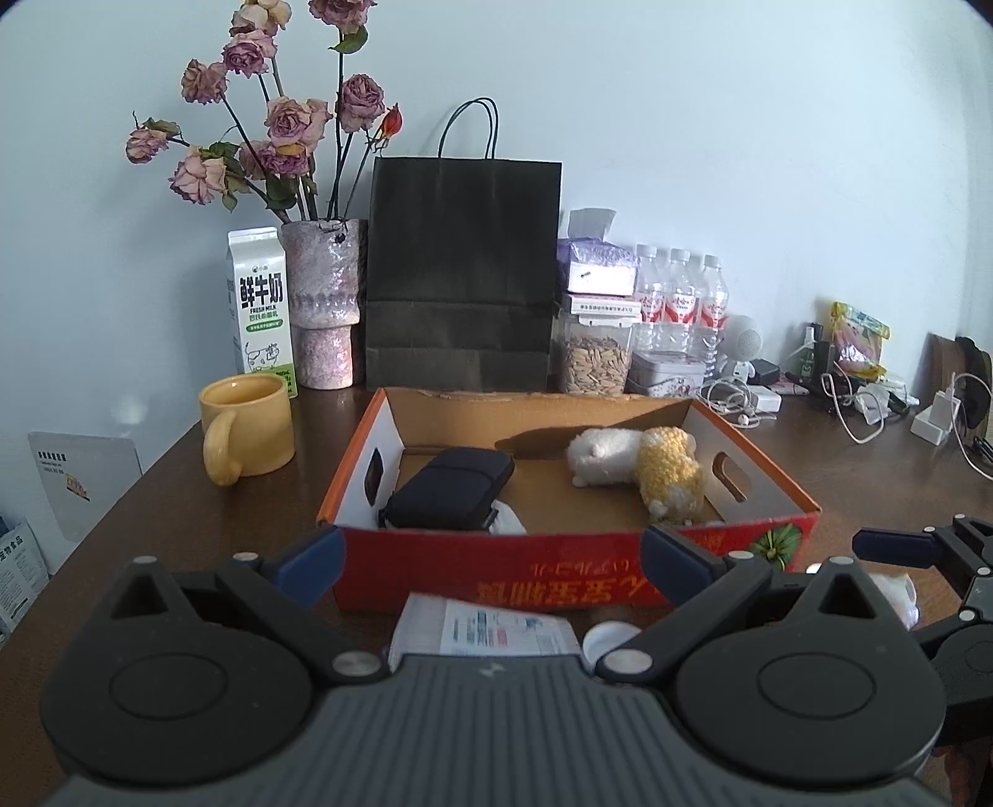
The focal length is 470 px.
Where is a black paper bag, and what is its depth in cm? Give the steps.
Location: (463, 274)
Endpoints: (367, 270), (557, 279)
Size in pixels = √((557 - 367)² + (279 - 270)²) = 190 px
True size ≈ 25.0 cm
Depth = focal length · true size / size in pixels = 470 · 25.0 / 190 = 61.8 cm
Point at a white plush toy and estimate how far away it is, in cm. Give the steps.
Location: (602, 454)
Endpoints: (567, 459), (637, 453)
Size in pixels = √((637 - 567)² + (459 - 453)²) = 70 px
True size ≈ 6.4 cm
Depth = focal length · true size / size in pixels = 470 · 6.4 / 70 = 43.0 cm
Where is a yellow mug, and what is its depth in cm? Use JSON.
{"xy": [249, 429], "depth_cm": 37.9}
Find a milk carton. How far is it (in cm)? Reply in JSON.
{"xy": [261, 311], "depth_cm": 52.3}
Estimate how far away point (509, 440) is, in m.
0.463
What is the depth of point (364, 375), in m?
0.655
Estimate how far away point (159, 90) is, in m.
0.494
